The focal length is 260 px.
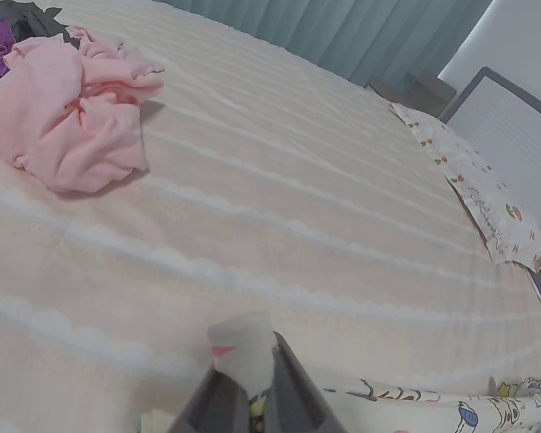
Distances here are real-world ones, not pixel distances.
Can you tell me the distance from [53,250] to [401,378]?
320 mm

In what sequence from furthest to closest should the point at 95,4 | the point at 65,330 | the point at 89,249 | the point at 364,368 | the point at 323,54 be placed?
the point at 323,54
the point at 95,4
the point at 364,368
the point at 89,249
the point at 65,330

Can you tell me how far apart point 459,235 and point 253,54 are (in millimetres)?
734

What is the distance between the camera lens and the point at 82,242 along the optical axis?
0.17 metres

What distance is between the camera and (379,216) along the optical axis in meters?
0.38

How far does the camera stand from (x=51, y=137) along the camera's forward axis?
0.15m

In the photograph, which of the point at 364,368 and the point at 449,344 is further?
the point at 449,344

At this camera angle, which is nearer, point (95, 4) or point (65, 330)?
point (65, 330)

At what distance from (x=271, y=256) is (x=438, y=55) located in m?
1.73

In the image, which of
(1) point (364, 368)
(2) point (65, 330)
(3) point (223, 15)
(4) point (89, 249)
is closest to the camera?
(2) point (65, 330)

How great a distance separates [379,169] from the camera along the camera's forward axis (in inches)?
19.58

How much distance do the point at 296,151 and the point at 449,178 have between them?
57.5cm

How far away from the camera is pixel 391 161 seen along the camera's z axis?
568mm

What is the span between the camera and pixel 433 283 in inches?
13.02

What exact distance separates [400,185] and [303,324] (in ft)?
1.34

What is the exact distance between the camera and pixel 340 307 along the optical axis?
9.12 inches

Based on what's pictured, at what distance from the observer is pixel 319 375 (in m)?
0.17

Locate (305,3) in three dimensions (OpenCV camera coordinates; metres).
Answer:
(0.187, -1.041, 1.018)

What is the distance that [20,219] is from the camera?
0.15m

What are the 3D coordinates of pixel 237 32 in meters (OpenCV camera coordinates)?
(-0.119, -0.703, 0.834)

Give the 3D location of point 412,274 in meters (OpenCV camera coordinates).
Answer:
(0.191, 0.079, 0.321)

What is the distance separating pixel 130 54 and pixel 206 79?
149 mm

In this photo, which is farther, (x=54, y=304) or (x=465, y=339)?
(x=465, y=339)
